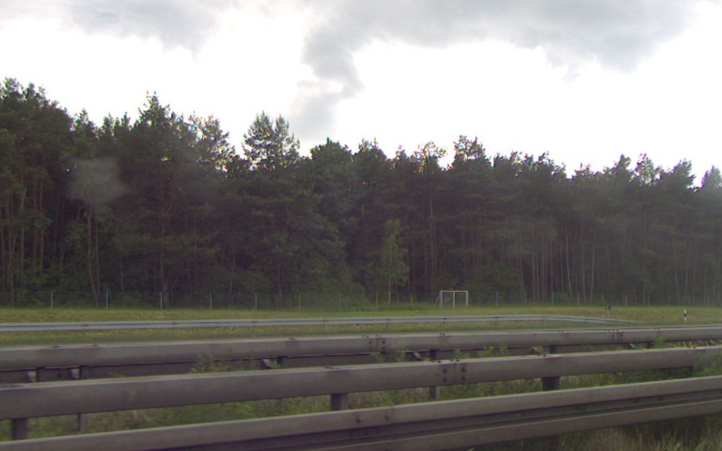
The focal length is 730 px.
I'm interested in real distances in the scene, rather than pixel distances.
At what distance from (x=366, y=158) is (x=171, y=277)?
2642 centimetres

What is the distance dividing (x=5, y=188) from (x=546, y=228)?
47447 millimetres

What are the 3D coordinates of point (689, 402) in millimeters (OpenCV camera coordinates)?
(2720, 1432, 6460)

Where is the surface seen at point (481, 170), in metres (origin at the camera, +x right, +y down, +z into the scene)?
(10.51, -4.60, 67.92)

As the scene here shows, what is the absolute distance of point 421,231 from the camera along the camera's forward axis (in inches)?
2795

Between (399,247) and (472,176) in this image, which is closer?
(399,247)

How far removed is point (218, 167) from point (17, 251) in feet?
51.6

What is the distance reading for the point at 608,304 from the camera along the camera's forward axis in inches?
2358

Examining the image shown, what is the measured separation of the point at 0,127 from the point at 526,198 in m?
45.7

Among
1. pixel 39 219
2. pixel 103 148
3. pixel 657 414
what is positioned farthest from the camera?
pixel 103 148

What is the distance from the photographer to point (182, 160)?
47.2 meters

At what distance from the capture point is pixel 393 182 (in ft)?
226

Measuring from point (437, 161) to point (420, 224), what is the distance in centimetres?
578

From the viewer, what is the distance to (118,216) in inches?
1787

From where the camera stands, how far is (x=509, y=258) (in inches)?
2754

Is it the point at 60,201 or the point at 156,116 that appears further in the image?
the point at 60,201

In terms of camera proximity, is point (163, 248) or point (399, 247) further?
point (399, 247)

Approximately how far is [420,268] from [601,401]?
230ft

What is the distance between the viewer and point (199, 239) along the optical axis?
46.7m

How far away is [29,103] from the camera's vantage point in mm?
45801

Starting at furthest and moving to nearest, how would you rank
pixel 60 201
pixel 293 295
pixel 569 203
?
pixel 569 203 → pixel 60 201 → pixel 293 295

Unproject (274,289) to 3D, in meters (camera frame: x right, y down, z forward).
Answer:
(-6.47, 4.62, 53.95)

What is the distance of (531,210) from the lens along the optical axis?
232 ft
